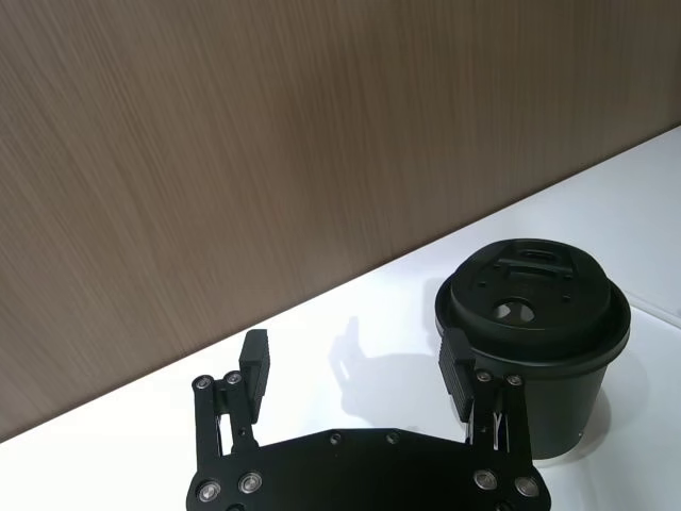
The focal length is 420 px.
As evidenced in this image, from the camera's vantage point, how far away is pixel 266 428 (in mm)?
297

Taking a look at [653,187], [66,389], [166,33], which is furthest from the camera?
[653,187]

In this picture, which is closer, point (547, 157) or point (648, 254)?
point (648, 254)

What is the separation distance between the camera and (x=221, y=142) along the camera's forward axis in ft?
1.077

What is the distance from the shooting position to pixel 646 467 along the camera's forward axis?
22.0 centimetres

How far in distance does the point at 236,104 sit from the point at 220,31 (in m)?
0.051

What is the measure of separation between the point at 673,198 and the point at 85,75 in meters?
0.550

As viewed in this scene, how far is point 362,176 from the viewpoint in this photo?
39.8 cm

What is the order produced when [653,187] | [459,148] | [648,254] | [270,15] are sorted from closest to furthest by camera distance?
[270,15] → [648,254] → [459,148] → [653,187]

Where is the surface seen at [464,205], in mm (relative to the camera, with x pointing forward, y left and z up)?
(473, -141, 59)

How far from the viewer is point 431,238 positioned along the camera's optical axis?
1.544 ft

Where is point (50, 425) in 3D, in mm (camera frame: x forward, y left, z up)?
(344, 240, -139)

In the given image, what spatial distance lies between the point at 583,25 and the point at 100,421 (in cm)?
60.7

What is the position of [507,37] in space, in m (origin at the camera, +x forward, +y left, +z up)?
(0.410, -0.166, 0.217)

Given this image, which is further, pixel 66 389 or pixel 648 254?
pixel 648 254

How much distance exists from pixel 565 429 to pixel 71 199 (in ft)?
1.118

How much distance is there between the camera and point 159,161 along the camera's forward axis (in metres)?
0.313

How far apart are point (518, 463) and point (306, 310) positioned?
30.5 cm

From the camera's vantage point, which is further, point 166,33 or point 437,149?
point 437,149

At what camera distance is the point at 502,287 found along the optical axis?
204mm

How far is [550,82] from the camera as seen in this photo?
0.458 m

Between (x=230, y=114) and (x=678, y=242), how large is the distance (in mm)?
407

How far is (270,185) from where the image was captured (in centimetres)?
36.1
